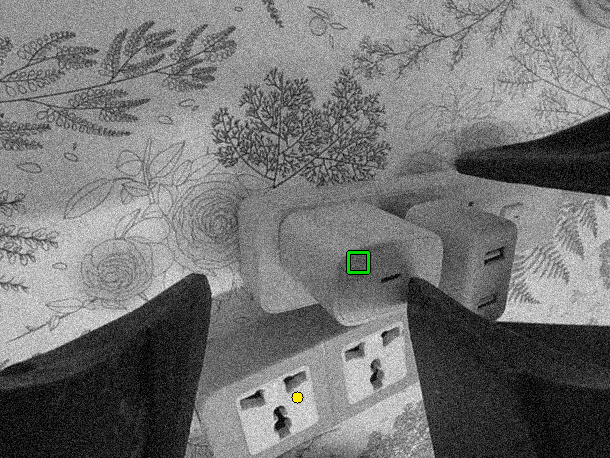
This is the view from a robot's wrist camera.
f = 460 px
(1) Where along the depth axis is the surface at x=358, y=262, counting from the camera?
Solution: Estimated at 5.4 inches.
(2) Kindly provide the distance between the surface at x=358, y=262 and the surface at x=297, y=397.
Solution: I get 3.4 inches.
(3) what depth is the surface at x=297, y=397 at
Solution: Approximately 7.7 inches.
